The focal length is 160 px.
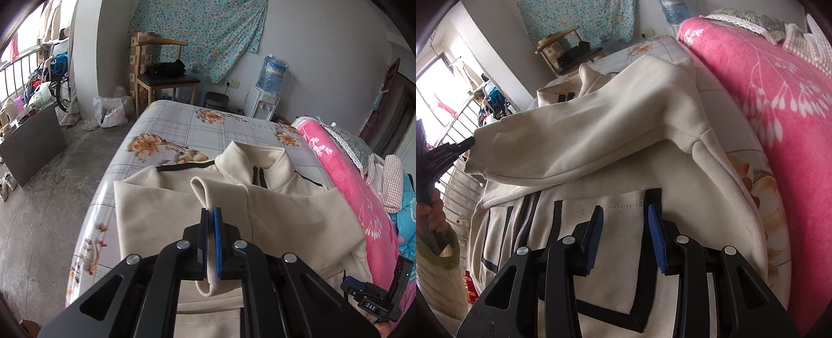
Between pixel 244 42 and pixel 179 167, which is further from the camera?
pixel 244 42

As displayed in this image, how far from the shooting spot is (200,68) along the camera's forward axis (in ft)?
4.533

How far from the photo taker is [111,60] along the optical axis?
967 mm

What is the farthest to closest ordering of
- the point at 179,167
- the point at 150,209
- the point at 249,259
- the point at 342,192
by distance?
the point at 342,192
the point at 179,167
the point at 150,209
the point at 249,259

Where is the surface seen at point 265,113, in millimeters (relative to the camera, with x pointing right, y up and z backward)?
(624, 678, -1581)

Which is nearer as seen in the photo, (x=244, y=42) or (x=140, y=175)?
(x=140, y=175)

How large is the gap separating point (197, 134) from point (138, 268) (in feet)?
1.256

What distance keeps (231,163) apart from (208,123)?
22.0 cm

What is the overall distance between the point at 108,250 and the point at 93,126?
1.327 m

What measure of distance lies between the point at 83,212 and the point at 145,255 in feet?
2.414

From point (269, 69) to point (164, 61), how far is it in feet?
3.484

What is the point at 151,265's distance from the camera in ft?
0.227

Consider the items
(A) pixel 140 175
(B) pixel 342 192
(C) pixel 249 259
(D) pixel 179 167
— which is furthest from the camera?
(B) pixel 342 192

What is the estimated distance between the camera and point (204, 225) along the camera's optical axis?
10.1cm

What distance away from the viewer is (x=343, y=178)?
38.3 centimetres

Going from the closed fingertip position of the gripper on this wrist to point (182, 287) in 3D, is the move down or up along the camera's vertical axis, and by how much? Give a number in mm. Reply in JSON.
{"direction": "down", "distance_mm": 97}

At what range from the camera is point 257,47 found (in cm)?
120.5

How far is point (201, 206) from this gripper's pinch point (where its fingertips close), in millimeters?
118

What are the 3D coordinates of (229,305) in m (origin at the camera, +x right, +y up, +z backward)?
(0.027, -0.165, -0.150)

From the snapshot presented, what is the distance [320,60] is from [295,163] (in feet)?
6.234

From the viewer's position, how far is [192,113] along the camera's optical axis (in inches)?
19.36

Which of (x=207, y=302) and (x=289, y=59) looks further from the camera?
(x=289, y=59)

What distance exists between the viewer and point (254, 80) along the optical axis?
59.39 inches

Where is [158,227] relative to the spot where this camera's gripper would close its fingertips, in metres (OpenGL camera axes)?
(-0.069, -0.037, -0.077)

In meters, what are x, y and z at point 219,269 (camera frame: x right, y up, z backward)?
(0.005, -0.046, -0.068)

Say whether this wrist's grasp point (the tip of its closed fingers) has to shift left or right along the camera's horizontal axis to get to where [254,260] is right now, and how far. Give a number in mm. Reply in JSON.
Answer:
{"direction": "right", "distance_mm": 23}

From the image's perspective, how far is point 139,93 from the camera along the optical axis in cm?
116.7
